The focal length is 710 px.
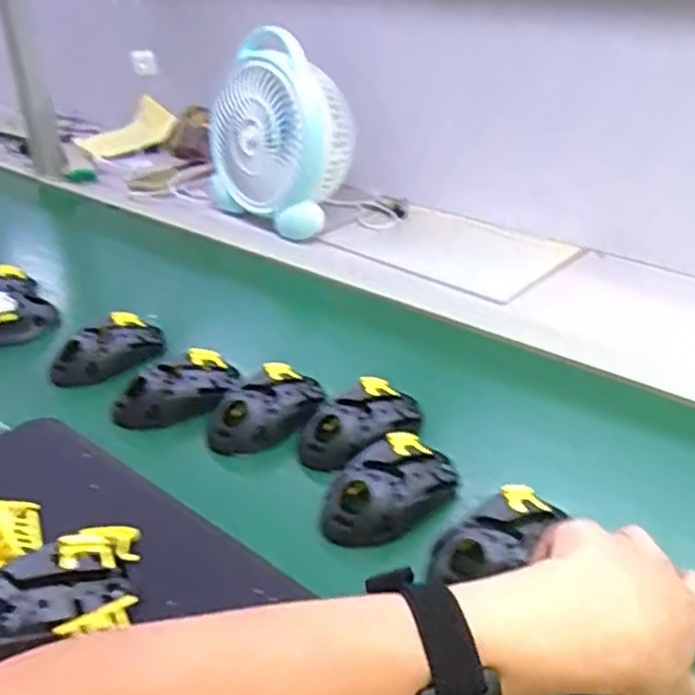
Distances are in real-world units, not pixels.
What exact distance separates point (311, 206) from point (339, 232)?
0.326 feet

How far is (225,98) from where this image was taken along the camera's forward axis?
3.371 feet

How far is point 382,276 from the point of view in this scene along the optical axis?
92.3cm

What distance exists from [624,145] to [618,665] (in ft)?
5.458

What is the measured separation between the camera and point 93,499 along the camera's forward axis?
536 millimetres

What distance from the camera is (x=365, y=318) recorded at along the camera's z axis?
0.913 metres

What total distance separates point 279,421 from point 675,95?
4.627ft

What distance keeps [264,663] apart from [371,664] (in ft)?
0.131

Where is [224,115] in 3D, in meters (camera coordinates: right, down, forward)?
(-0.176, -0.333, 1.021)

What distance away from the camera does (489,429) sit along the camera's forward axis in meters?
0.832

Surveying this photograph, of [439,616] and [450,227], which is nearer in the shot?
[439,616]

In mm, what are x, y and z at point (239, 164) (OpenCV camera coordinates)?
(-157, -265, 1031)

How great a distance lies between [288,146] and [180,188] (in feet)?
0.836

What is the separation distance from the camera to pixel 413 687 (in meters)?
0.269

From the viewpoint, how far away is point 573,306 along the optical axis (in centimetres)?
82.5

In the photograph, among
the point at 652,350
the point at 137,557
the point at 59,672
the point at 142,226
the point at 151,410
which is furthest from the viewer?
the point at 142,226

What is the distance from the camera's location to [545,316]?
2.629ft

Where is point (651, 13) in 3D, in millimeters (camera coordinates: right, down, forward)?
(655, -718, 1532)

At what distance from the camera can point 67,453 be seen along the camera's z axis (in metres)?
0.572

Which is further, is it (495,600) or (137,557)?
(137,557)

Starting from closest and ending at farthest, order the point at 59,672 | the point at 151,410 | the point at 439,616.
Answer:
the point at 59,672 < the point at 439,616 < the point at 151,410

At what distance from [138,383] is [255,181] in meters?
0.473

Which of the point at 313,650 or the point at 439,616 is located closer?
the point at 313,650
